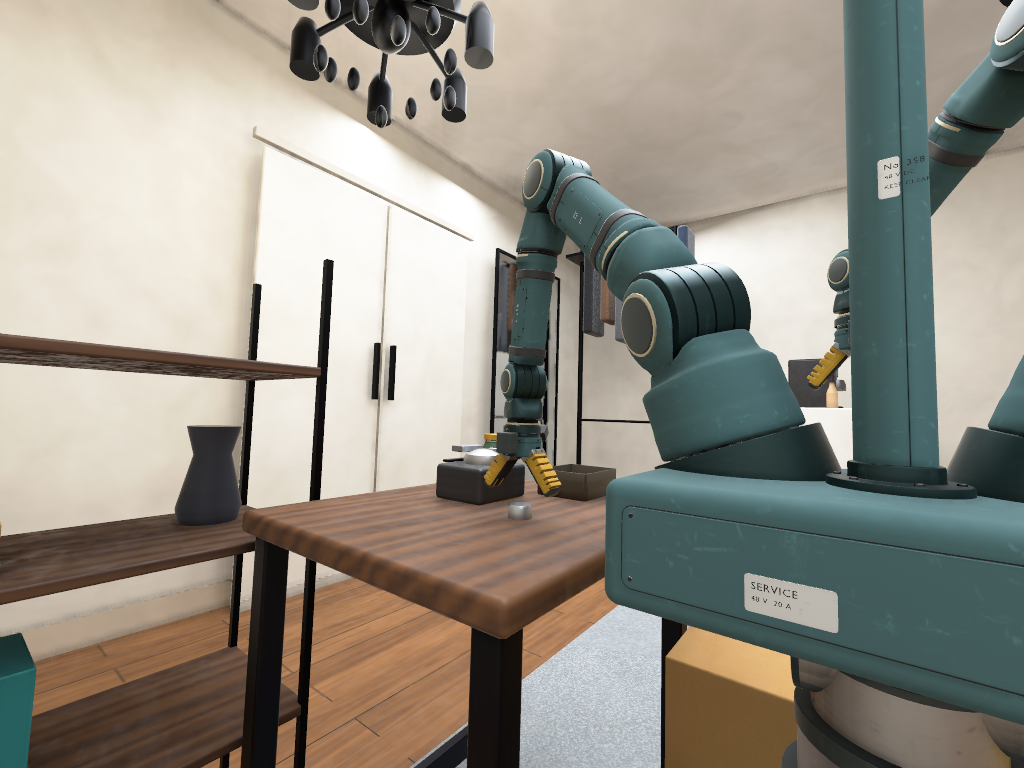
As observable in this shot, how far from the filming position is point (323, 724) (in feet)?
4.582

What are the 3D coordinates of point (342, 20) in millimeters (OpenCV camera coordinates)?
(-607, -1303, 1601)

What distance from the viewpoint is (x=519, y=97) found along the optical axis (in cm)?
284.7

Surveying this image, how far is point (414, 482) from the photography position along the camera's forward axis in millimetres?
3017

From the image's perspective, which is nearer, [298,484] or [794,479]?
[794,479]

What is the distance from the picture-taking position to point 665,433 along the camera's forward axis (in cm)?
45.8

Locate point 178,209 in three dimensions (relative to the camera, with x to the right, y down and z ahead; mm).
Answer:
(-1562, -817, 2092)

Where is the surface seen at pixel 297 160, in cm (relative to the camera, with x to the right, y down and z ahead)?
(-122.5, -127.6, 255.0)

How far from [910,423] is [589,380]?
483.5cm

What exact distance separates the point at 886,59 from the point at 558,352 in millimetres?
4160

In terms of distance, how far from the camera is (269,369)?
84.3 centimetres

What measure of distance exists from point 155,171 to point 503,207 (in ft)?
8.672

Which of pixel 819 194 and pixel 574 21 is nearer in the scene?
pixel 574 21

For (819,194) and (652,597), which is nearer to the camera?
(652,597)

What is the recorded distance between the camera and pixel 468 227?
3.693 m

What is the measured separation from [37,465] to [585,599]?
8.121ft

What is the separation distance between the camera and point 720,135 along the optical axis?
316.7cm

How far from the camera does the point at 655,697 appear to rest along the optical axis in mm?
1541

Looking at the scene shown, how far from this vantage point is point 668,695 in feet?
2.358

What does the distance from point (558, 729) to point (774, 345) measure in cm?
374.7

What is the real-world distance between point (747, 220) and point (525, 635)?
13.509 ft

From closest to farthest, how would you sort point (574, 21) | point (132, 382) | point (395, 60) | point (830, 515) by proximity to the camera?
point (830, 515)
point (132, 382)
point (574, 21)
point (395, 60)

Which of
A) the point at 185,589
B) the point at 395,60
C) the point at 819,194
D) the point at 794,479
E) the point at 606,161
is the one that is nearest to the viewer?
the point at 794,479
